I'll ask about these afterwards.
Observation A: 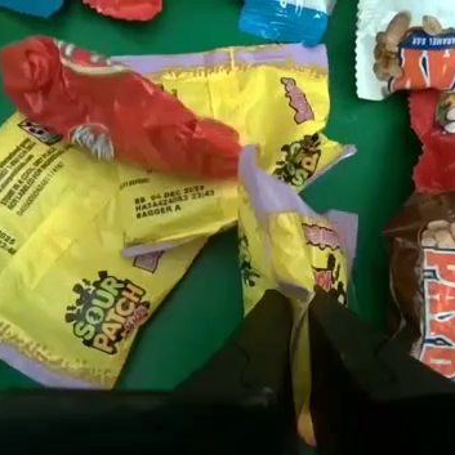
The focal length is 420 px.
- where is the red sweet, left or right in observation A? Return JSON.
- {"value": "left"}
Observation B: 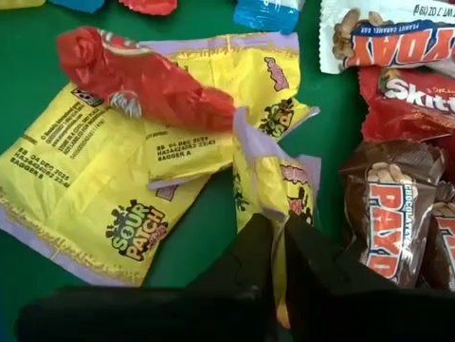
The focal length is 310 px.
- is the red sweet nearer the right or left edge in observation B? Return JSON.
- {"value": "left"}
